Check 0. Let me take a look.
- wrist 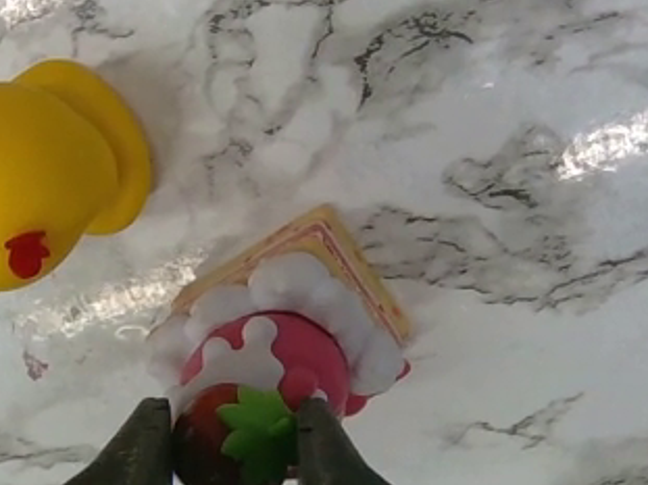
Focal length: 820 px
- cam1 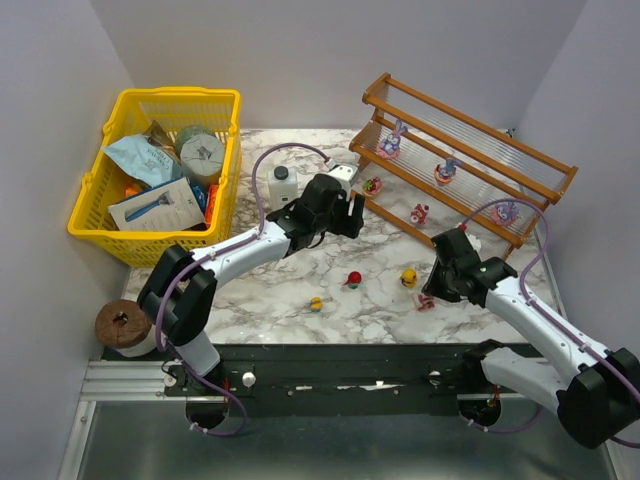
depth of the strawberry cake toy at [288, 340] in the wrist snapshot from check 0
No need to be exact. 16 centimetres.
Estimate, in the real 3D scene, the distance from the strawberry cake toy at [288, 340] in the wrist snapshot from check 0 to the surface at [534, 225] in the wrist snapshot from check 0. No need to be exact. 6 centimetres.
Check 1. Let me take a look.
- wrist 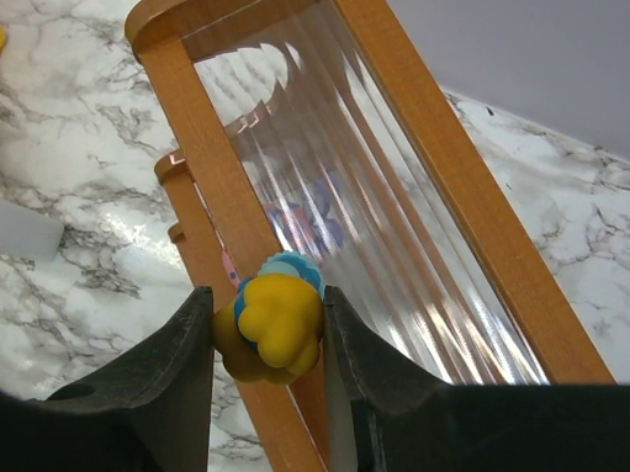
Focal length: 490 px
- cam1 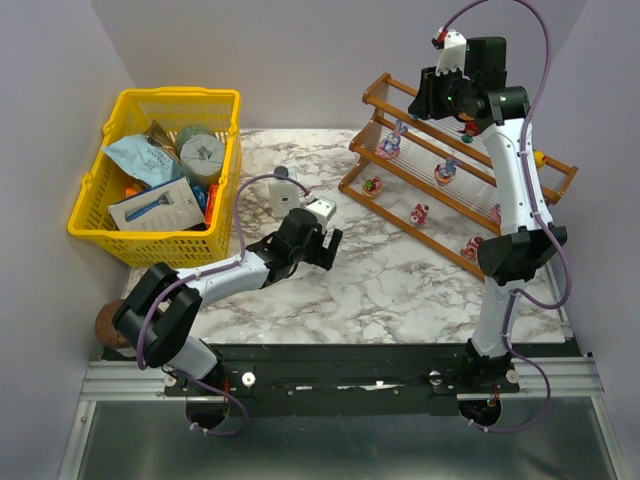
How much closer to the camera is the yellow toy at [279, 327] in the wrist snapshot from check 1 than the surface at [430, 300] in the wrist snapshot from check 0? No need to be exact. 8 centimetres.
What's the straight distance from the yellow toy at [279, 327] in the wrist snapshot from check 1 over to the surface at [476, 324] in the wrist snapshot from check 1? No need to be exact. 10 centimetres.
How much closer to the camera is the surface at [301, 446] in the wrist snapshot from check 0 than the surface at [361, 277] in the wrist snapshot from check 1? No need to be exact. 7 centimetres.
